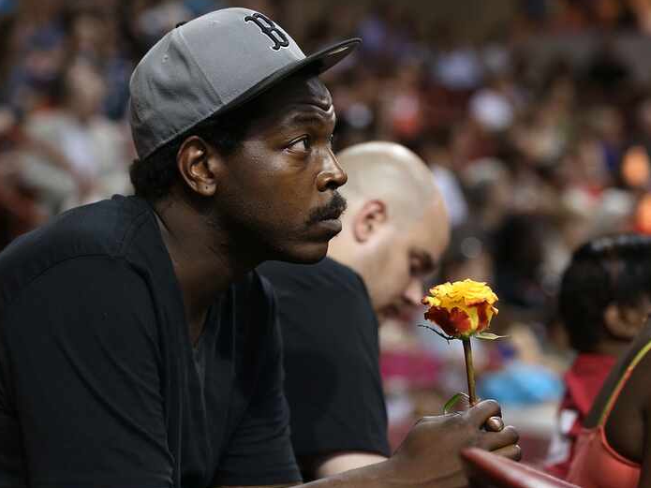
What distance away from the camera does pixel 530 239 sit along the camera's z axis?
722 inches

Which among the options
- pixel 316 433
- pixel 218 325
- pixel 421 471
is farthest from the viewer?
pixel 316 433

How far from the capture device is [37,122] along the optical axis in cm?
1495

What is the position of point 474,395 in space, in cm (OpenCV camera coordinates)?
(23, 23, 370)

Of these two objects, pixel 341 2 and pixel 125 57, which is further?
pixel 341 2

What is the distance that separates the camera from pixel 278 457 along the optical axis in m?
4.89

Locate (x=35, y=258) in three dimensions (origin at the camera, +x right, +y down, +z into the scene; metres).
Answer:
(-0.45, 0.02, 3.83)

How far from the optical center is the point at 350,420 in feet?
17.6

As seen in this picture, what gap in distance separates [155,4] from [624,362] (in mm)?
15944

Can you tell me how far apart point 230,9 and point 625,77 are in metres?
25.3

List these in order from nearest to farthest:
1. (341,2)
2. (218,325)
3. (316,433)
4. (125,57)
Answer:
(218,325)
(316,433)
(125,57)
(341,2)

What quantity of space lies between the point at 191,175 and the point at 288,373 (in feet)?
4.98

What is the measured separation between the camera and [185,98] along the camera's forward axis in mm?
4035

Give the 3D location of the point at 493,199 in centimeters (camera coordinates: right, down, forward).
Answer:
(136, -36, 1980)

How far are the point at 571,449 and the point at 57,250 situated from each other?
262cm

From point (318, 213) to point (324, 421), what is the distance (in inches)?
52.3

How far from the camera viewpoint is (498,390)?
11.3 meters

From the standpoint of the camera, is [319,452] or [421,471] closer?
[421,471]

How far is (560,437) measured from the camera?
6688mm

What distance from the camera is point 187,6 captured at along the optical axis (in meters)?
21.4

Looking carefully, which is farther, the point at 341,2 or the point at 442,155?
the point at 341,2

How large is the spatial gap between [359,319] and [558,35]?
1011 inches

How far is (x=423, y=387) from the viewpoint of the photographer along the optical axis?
11.9m
